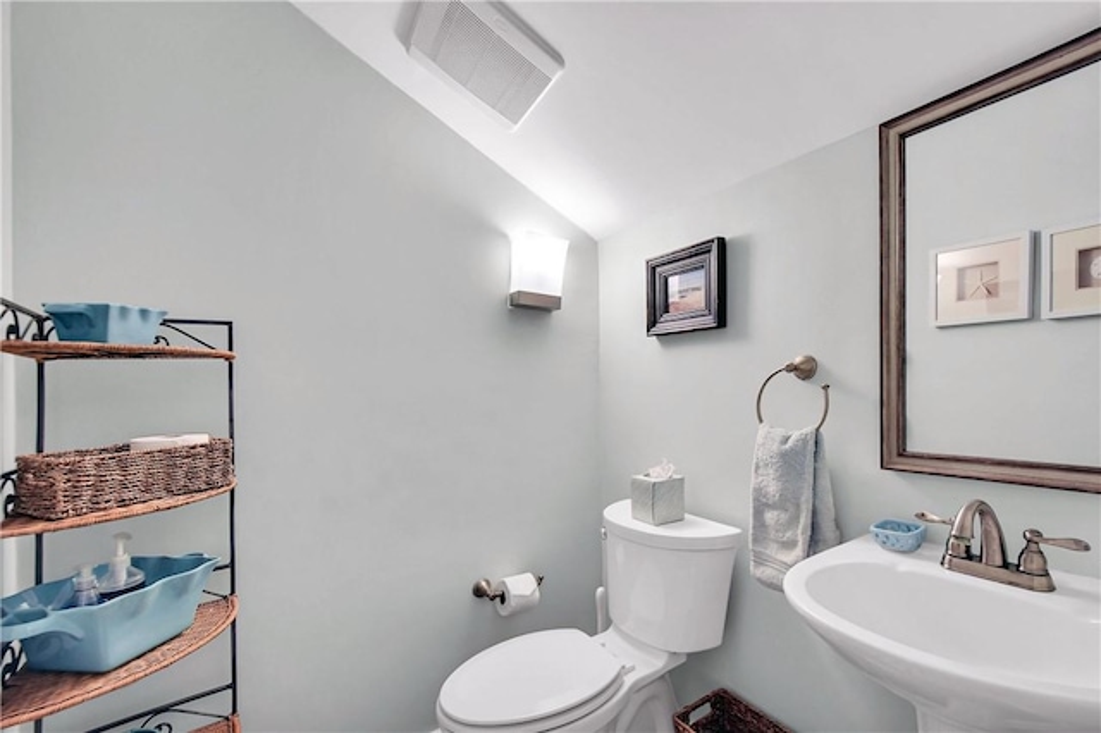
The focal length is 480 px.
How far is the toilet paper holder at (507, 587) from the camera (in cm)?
166.5
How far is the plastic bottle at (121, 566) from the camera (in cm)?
95.9
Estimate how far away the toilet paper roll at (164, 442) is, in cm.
98.1
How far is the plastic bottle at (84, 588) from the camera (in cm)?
91.6
